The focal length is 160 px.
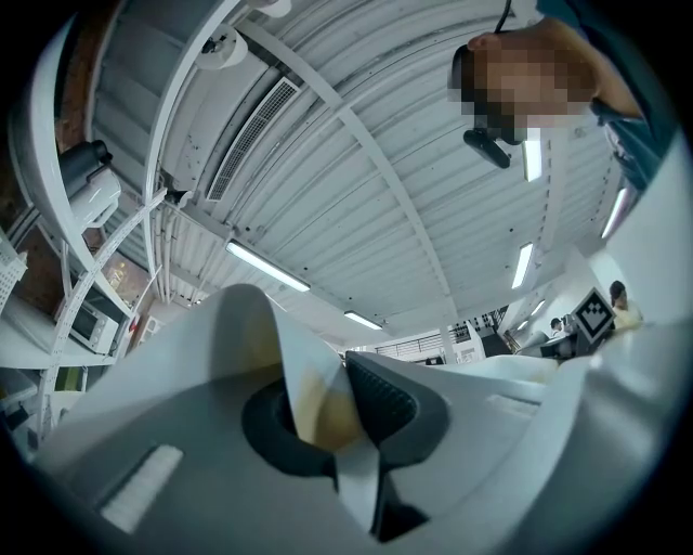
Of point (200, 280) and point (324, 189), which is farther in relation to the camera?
point (200, 280)

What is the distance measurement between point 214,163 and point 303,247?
1.411 m

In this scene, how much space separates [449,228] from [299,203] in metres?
1.868

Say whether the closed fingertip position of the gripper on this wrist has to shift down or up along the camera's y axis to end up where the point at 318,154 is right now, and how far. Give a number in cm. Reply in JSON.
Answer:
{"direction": "up", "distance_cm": 114.5}

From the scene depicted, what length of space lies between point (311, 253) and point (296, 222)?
517mm

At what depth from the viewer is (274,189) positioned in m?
1.518

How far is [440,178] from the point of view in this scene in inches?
54.10

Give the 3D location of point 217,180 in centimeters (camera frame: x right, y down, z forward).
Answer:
(-110.9, -83.9, 111.1)

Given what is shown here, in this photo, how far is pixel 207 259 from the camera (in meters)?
2.392

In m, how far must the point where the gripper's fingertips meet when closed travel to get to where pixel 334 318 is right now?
4.093

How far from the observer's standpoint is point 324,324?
14.554 feet

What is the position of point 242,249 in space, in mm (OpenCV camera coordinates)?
(-1114, -281, 1635)

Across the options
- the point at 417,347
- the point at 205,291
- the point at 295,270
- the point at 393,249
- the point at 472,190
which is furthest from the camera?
the point at 417,347

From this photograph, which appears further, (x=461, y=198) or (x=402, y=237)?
(x=402, y=237)

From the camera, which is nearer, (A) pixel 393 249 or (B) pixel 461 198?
(B) pixel 461 198

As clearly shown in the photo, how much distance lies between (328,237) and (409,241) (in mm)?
1072

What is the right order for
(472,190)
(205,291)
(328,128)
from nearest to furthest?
(328,128) < (472,190) < (205,291)

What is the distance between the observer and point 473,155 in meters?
1.128

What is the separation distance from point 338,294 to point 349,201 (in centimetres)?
185.8

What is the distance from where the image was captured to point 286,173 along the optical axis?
1.401 m

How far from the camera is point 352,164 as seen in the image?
134.0 centimetres

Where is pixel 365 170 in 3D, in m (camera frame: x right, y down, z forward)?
(0.217, -0.993, 1.389)

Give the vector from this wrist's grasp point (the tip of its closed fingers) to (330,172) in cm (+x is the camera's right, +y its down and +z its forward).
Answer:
(-12.0, -102.9, 129.6)

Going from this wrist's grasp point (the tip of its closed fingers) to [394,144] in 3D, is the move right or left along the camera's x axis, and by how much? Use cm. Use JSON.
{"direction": "right", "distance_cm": 45.1}

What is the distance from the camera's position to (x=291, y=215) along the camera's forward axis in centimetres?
177.6

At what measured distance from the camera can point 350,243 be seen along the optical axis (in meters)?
2.109

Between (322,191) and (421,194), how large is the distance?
3.448 ft
